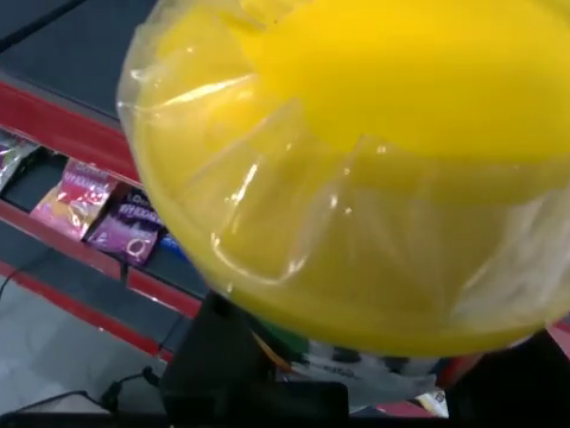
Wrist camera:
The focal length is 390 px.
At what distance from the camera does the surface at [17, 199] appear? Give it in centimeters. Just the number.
75.9
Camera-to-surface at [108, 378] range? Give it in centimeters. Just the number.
104.7
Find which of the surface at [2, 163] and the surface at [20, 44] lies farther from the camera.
surface at [2, 163]
